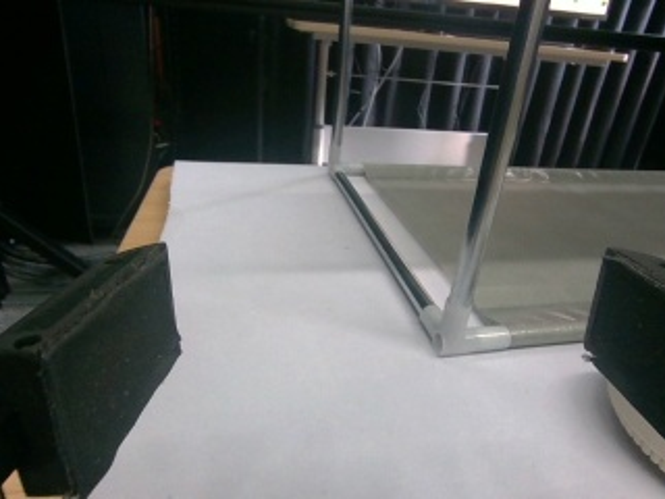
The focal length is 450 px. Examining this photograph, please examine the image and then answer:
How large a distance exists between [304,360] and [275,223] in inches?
6.26

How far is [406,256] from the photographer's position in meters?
0.308

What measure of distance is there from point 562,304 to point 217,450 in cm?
20.6

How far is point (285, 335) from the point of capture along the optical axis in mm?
221

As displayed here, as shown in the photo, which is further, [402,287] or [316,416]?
[402,287]

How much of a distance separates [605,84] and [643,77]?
8.67 inches

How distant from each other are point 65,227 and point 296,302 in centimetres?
141.0

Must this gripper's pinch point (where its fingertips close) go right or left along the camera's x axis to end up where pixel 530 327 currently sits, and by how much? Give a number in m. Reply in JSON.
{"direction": "right", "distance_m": 0.092}

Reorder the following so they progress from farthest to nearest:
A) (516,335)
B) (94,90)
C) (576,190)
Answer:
1. (94,90)
2. (576,190)
3. (516,335)

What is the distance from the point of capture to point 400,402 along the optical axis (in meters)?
0.186

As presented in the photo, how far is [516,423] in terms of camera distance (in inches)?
7.02

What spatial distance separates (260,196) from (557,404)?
0.927 feet

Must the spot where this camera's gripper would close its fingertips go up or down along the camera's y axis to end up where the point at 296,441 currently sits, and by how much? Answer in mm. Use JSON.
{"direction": "down", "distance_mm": 63}

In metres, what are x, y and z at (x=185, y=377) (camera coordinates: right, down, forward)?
(-0.062, 0.054, 0.192)

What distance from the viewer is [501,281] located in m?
0.281

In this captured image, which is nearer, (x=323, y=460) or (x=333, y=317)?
(x=323, y=460)

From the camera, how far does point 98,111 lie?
1.367 m

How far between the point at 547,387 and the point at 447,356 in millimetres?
45

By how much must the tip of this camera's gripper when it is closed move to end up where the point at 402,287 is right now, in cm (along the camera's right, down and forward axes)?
(3.1, 1.6, 16.0)

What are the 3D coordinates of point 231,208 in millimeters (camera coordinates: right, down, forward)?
(-81, -33, 364)

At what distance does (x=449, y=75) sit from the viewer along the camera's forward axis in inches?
73.25

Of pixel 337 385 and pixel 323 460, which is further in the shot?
pixel 337 385

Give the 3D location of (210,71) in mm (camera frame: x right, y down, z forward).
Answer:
(-409, -598, 1521)

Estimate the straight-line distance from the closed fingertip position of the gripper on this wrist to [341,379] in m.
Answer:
0.097

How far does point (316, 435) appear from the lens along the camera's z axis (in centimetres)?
16.8

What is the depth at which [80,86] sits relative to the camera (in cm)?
128.5

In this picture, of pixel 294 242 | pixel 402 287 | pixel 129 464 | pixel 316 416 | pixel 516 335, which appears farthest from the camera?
pixel 294 242
